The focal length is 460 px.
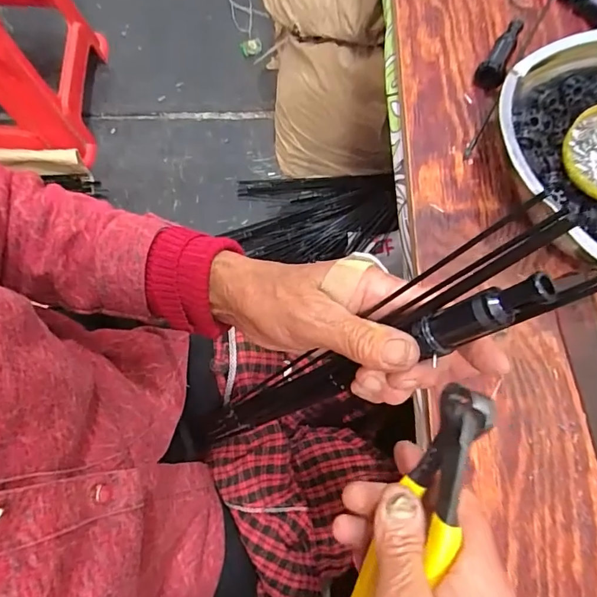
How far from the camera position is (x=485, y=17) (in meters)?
0.439

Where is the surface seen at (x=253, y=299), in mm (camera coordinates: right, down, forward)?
(-26, 1, 257)

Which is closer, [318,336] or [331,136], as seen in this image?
[318,336]

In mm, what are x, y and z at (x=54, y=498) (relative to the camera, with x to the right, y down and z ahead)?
(-116, 95, 211)

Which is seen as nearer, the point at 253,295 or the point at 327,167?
the point at 253,295

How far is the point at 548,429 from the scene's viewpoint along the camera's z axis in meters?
0.356

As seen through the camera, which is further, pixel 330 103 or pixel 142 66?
pixel 142 66

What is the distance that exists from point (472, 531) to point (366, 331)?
104 millimetres

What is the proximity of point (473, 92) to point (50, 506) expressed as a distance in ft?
1.466

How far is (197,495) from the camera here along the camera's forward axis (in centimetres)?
42.4

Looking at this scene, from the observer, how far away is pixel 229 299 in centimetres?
27.5

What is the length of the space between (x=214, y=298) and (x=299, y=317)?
2.79 inches

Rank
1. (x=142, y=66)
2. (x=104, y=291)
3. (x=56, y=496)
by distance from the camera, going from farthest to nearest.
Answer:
(x=142, y=66), (x=104, y=291), (x=56, y=496)

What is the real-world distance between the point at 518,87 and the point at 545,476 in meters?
0.311

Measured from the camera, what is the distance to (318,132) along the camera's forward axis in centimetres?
108.5

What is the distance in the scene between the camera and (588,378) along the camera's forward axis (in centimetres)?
36.2

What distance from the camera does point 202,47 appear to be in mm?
1413

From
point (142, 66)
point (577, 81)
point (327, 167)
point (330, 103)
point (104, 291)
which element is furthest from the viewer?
point (142, 66)

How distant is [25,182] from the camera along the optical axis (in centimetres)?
31.0

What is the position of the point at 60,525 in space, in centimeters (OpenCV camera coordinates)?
(-11.3, 10.8, 21.2)

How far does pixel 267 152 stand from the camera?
1274 millimetres

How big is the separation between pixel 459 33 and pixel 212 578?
57.8 cm

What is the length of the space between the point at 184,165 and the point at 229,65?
1.383ft
